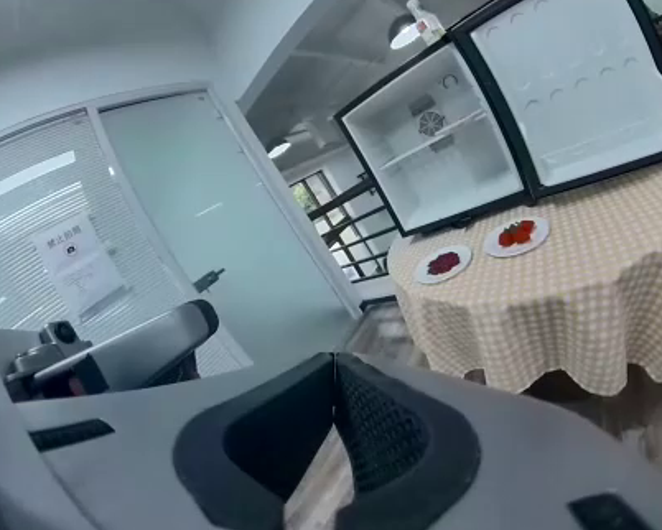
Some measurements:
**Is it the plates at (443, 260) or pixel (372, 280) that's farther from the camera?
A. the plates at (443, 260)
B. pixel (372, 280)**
B

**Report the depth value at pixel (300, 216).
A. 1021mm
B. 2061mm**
B

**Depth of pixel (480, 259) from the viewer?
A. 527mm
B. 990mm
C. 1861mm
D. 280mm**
A

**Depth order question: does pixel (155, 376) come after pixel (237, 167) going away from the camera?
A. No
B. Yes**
A

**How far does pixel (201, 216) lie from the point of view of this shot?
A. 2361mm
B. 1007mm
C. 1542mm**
C

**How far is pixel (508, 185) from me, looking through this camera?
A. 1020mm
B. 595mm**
B

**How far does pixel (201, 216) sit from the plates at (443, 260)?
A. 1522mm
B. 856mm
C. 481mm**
A

